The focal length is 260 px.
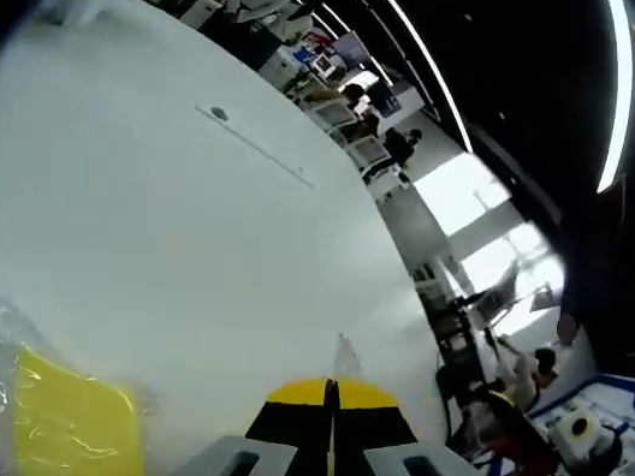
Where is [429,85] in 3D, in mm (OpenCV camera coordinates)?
(2395, -3445, 4508)

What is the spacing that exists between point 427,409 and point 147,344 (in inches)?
18.53

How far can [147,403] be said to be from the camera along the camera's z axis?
0.345ft

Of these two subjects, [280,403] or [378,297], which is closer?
[280,403]

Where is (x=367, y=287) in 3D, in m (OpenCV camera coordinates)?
(0.093, 0.093, 0.463)

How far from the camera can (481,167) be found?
4556 millimetres

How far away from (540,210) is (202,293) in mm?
4770

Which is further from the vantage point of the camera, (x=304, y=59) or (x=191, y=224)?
(x=304, y=59)

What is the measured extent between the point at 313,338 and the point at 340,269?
0.561ft

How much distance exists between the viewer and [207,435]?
12.0 centimetres

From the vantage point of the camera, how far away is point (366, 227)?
0.686 m

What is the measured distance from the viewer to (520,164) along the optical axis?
3.178 metres

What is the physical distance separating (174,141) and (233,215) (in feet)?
0.414

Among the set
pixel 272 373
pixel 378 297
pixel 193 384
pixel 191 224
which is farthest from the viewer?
pixel 378 297

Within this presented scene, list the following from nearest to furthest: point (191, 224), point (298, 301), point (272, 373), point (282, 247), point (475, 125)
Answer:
point (272, 373)
point (191, 224)
point (298, 301)
point (282, 247)
point (475, 125)

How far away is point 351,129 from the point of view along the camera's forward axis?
10.107 feet

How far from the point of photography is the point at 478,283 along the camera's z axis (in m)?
3.870

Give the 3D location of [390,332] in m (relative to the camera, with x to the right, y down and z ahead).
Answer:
(0.133, 0.172, 0.430)

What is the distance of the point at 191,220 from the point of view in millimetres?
227

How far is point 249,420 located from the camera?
151 millimetres

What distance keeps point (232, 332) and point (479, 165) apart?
19.475 feet

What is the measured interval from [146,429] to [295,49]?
5.928m

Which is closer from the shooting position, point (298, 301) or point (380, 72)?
point (298, 301)
